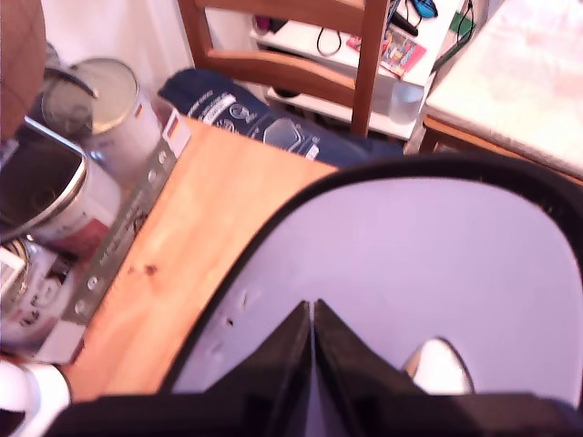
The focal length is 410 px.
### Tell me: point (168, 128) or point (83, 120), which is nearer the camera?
Point (83, 120), by the look of it.

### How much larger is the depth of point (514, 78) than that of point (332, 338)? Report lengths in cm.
Just about 73.8 centimeters.

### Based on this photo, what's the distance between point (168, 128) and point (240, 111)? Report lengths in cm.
Estimated: 18.1 centimeters.

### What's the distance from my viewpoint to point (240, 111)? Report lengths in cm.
It's roughly 63.8 centimeters from the lens.

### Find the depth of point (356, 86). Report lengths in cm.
Roughly 67.6 centimeters.

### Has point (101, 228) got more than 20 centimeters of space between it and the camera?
Yes

